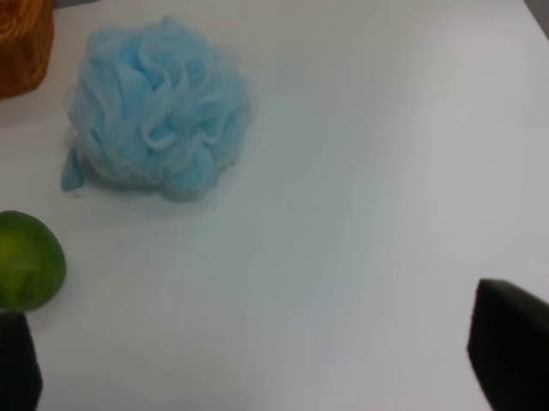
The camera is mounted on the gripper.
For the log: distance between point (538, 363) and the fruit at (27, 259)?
Approximately 0.259 metres.

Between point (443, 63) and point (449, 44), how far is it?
Approximately 0.025 metres.

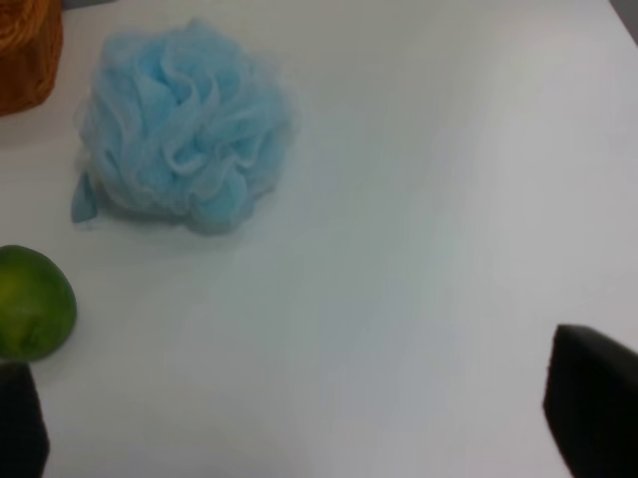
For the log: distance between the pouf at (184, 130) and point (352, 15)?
Approximately 0.222 metres.

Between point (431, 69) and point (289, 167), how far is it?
Approximately 0.137 metres.

